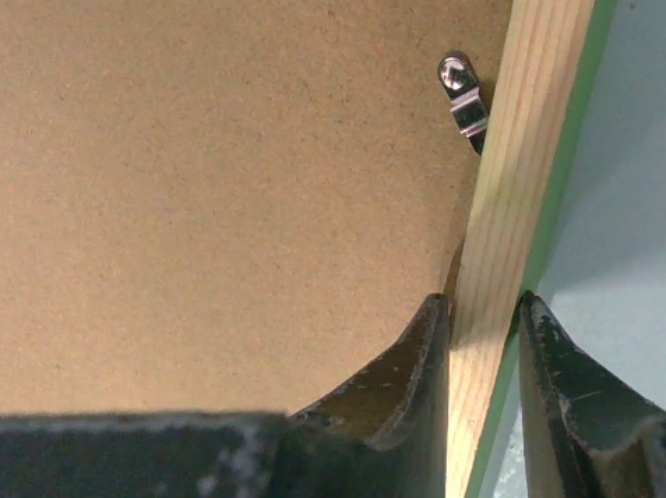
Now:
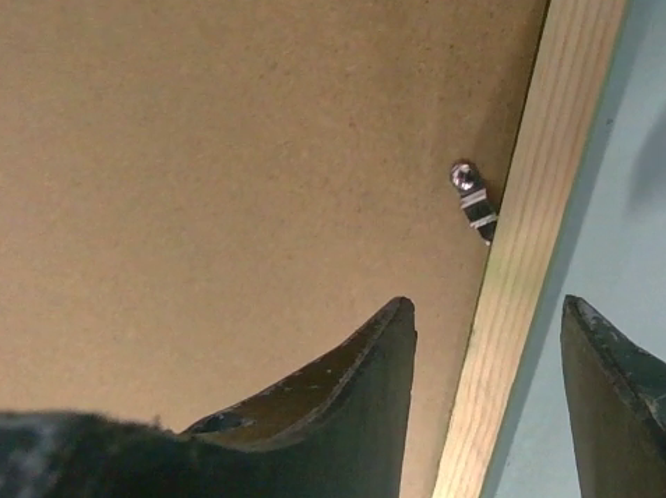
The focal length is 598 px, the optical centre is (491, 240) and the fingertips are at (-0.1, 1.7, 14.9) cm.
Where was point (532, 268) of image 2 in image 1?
[528, 187]
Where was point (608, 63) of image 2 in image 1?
out of view
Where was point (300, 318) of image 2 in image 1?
[281, 255]
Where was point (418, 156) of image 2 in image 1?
[403, 50]
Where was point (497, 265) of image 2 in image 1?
[487, 185]
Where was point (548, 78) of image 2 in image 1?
out of view
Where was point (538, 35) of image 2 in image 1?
out of view
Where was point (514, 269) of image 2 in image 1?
[507, 189]
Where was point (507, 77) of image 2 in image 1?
out of view
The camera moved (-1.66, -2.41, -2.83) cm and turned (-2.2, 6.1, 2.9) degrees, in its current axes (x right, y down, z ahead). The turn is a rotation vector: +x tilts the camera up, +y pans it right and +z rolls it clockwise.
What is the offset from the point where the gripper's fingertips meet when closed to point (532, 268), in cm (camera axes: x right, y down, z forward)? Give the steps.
Same point in image 1: (528, 187)
Lens distortion: small
Without the rotation = (528, 187) rotated by (2.2, -6.1, -2.9) degrees = (461, 164)
Disparity in y = 164 - 268 = -104 px
Pixels from centre = 164 - 240 = -76 px
Depth = (focal length × move down - pixels from centre × move ahead) / disparity = (598 × (-2.41) - (-76) × (-2.83)) / (-104) = (-1441.18 - 215.08) / (-104) = -1656.26 / (-104) = 15.9 cm
Right of the camera = (x - centre x) × depth / focal length = (532 - 491) × 15.9 / 598 = 1.1 cm
Down from the camera = (y - centre y) × depth / focal length = (268 - 240) × 15.9 / 598 = 0.7 cm
Offset = (right, down, depth) - fingertips = (1.1, 0.7, 15.9) - (-0.1, 1.7, 14.9) = (1.2, -1.0, 1.0) cm
If I closed now, would that point be between the fingertips? maybe
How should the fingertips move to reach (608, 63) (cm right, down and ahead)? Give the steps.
Same point in image 1: out of view, so can't triangulate
Depth ≈ 13.5 cm
Right of the camera = (x - centre x) × depth / focal length = (608 - 491) × 13.5 / 598 = 2.6 cm
Down from the camera = (y - centre y) × depth / focal length = (63 - 240) × 13.5 / 598 = -4.0 cm
Offset = (right, down, depth) - fingertips = (2.6, -4.0, 13.5) - (-0.1, 1.7, 14.9) = (2.7, -5.7, -1.4) cm
If I closed now, would that point be between the fingertips? no
